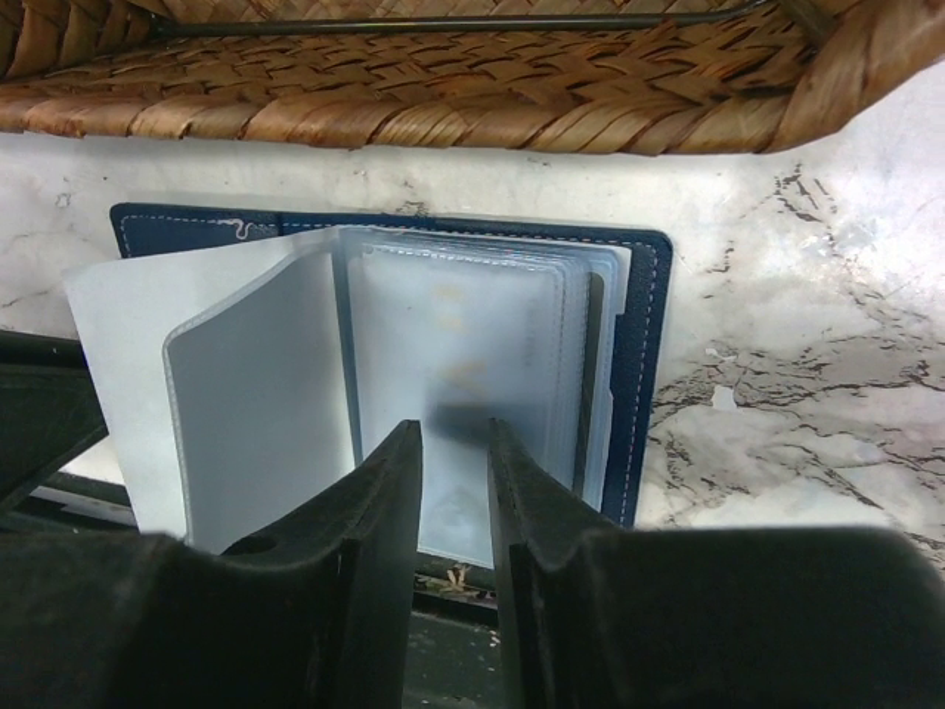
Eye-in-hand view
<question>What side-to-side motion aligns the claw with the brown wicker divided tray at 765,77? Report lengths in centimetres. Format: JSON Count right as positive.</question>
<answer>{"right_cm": 3.7}</answer>
